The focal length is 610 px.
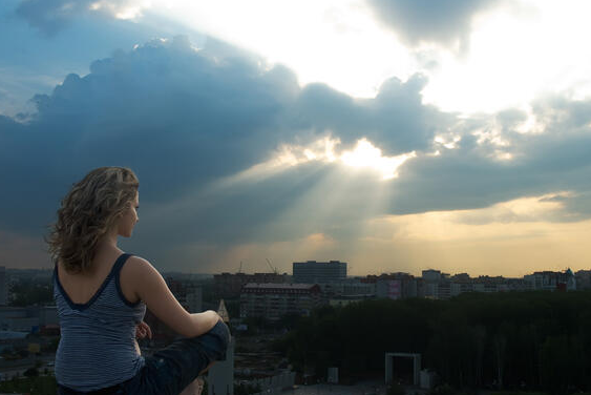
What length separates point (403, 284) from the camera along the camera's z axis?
77.3 m

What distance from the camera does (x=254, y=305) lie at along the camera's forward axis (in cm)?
6837

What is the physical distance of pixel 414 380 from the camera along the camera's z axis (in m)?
32.1

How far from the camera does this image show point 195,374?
7.76ft

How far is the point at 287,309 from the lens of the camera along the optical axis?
67.7 m

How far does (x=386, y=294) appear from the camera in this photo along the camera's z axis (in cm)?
7652

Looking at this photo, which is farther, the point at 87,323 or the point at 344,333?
the point at 344,333

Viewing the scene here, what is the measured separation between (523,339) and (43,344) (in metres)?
34.4

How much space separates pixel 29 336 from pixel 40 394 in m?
32.9

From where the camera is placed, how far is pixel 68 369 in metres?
2.25

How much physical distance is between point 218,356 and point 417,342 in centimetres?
3350

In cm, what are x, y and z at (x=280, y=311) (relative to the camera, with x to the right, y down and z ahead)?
(-162, 1257, 6747)

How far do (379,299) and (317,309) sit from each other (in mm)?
5866

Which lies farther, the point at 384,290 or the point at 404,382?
the point at 384,290

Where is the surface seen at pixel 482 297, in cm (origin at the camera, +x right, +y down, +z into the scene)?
(1119, 601, 3657)

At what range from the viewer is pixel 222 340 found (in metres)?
2.47

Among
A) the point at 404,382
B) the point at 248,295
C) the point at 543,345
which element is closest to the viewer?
the point at 543,345

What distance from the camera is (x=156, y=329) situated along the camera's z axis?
21.9 m

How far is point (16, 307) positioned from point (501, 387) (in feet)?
170

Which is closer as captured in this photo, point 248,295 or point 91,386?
point 91,386

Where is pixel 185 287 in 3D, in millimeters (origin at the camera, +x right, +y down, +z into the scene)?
(-10112, 8244, 56234)

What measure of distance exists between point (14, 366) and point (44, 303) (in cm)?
4101

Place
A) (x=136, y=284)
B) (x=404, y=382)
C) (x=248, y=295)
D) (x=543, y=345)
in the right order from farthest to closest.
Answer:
(x=248, y=295) > (x=404, y=382) > (x=543, y=345) > (x=136, y=284)
